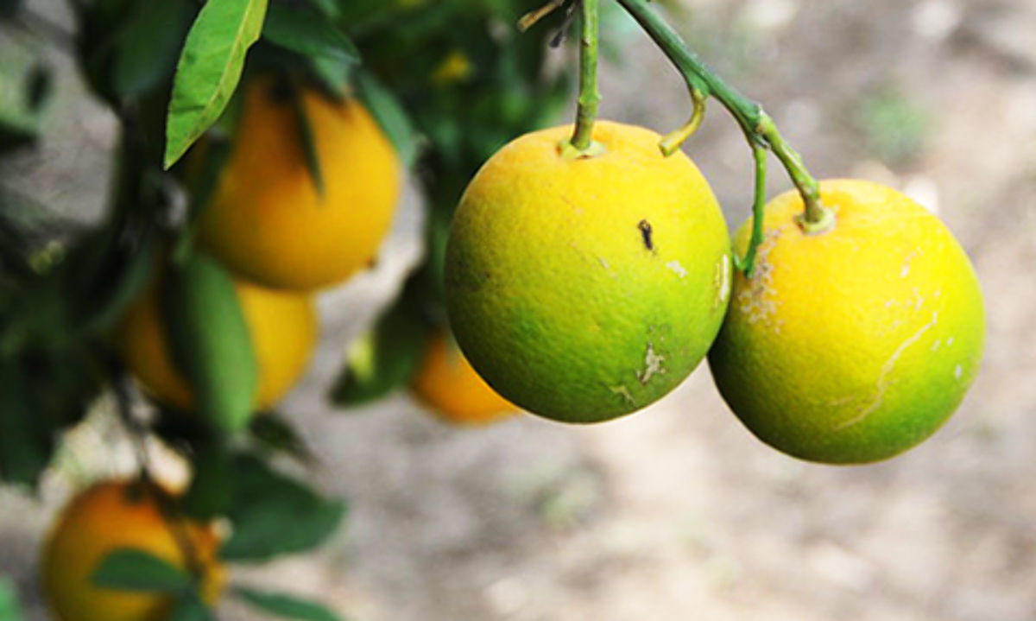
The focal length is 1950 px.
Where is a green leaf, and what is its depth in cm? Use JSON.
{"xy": [211, 341], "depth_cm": 73.6}
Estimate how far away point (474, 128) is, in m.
0.800
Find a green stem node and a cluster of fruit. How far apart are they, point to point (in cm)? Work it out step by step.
Green stem node: at (687, 127), depth ≈ 44.1 cm
Cluster of fruit: at (678, 300), depth ≈ 43.3 cm
Gap in the image plane ≈ 3.9 cm
Depth gap = 44.1 - 43.3 = 0.8 cm
Total distance = √(gap in the image plane² + depth gap²) = √(3.9² + 0.8²) = 4.0 cm
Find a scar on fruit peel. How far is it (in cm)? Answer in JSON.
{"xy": [886, 376], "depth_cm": 44.9}
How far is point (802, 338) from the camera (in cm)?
44.9
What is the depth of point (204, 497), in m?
0.828
